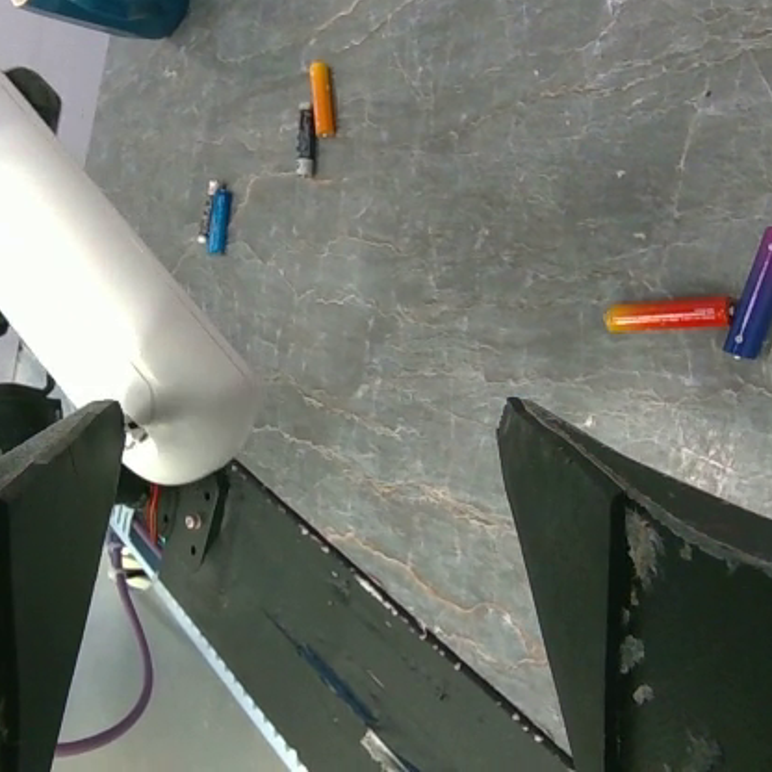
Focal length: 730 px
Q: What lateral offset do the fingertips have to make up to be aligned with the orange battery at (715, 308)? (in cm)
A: 13.6 cm to the right
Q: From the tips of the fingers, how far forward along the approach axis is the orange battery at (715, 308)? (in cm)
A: about 7.5 cm
